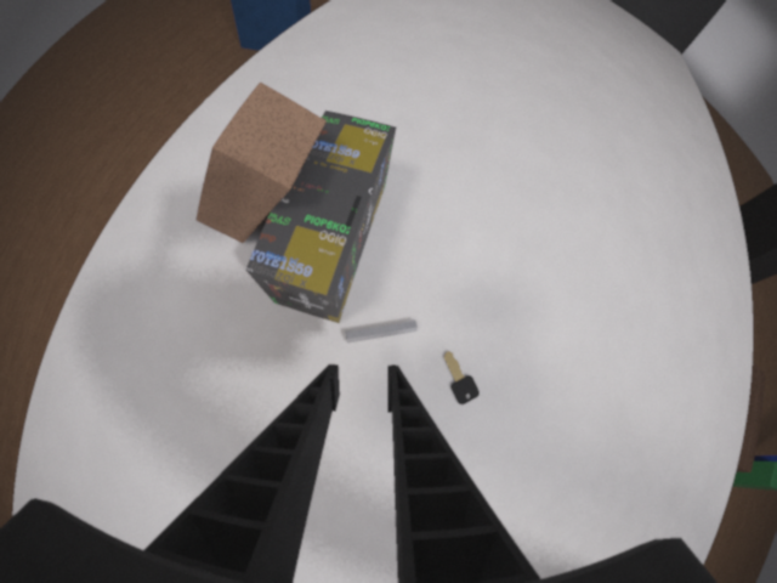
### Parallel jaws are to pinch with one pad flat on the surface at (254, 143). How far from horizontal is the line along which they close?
~60 deg

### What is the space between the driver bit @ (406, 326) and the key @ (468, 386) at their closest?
~2.7 centimetres

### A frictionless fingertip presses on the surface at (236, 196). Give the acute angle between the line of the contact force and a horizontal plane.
~0 deg

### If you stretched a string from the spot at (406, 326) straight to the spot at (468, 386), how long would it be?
~6.5 centimetres

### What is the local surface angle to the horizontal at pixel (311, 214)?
~0 deg

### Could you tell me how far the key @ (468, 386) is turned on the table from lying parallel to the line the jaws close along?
~65 deg

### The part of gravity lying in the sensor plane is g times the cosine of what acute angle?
~73 deg

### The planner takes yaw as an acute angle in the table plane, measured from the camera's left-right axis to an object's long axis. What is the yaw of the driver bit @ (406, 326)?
~11 deg

